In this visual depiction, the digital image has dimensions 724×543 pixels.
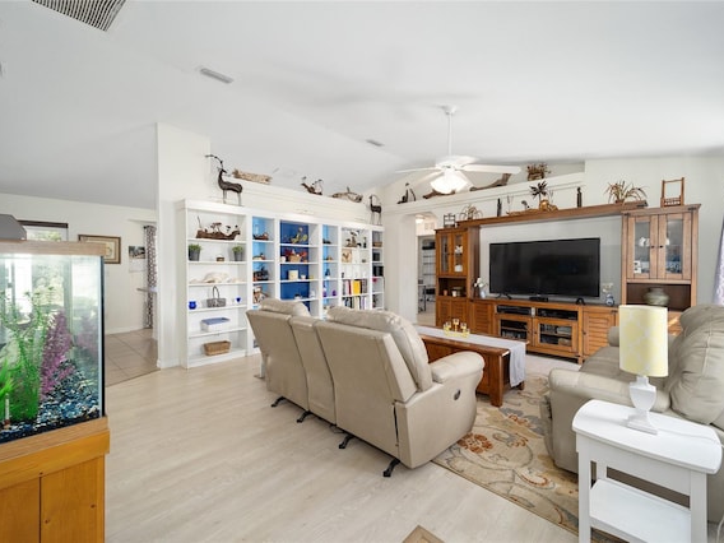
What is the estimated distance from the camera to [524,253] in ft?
17.6

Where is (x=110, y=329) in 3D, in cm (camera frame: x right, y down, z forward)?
(-486, 112, 645)

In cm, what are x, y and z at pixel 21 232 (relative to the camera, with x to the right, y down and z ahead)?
(-120, -14, 117)

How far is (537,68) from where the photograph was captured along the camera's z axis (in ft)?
8.95

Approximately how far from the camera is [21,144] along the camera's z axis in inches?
161

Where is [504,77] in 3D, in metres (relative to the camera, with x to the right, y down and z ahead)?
(1.21, -1.65, 2.92)

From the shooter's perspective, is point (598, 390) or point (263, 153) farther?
point (263, 153)

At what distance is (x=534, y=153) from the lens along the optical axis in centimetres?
493

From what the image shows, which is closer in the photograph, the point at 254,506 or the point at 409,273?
the point at 254,506

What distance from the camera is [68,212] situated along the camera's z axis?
233 inches

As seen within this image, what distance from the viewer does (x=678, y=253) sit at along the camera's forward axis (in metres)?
4.25

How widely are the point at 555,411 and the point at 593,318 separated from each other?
3092mm

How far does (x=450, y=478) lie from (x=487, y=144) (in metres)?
4.04

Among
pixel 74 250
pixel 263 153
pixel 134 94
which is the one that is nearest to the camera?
pixel 74 250

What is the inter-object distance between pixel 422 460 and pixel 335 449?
2.15 ft

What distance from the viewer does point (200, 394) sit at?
3.47m

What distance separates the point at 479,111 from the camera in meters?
3.63

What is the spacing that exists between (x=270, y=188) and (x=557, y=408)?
523 centimetres

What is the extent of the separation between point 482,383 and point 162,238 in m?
4.21

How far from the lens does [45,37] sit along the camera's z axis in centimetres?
280

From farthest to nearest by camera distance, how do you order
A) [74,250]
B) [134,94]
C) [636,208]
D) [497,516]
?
[636,208] → [134,94] → [497,516] → [74,250]

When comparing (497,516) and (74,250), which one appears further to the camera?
(497,516)

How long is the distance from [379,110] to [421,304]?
7256mm
